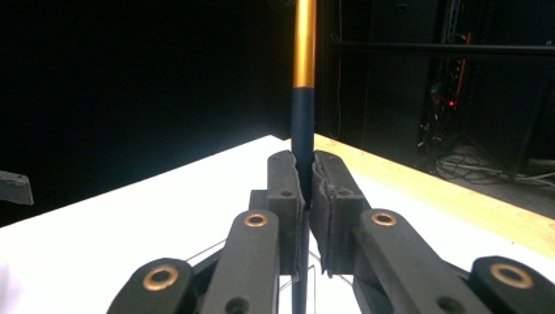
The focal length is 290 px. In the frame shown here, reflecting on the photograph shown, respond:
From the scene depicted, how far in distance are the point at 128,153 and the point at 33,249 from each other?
0.659 metres

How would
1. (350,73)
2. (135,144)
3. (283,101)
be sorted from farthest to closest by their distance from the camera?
(350,73)
(283,101)
(135,144)

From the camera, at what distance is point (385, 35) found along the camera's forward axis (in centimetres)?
134.3

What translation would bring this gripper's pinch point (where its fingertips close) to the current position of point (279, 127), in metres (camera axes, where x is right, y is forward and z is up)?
(0.002, 1.189, 0.141)

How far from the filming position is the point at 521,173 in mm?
1513

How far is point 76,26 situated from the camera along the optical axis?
761 millimetres

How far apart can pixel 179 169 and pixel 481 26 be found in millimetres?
1781

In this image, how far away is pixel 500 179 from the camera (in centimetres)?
148.1

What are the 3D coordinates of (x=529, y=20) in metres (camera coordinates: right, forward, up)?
(1.132, 1.271, 0.613)

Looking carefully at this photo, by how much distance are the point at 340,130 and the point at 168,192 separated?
1201mm

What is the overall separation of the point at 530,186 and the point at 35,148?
2050 millimetres

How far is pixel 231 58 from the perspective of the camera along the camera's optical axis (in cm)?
106.5

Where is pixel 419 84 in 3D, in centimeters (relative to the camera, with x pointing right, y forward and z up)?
(67.5, 134.3, 34.4)

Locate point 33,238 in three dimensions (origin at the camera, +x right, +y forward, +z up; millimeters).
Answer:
(-287, 332, -96)

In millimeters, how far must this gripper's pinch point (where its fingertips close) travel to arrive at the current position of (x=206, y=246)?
225

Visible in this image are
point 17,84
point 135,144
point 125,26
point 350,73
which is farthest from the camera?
point 350,73

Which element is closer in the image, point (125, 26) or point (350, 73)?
point (125, 26)

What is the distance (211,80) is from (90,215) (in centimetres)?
76.1

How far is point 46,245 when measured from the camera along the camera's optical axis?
32.0cm

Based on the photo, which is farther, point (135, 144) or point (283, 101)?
point (283, 101)

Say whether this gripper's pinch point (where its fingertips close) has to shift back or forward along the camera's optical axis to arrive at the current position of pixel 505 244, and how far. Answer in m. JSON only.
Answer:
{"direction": "forward", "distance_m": 0.154}

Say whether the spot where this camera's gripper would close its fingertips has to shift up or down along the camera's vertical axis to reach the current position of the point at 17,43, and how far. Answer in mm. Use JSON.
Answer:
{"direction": "up", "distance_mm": 287}

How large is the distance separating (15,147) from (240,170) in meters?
0.714

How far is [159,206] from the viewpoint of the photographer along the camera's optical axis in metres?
0.373

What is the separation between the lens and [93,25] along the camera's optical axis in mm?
782

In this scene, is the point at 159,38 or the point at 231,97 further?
the point at 231,97

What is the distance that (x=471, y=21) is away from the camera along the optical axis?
1.517 metres
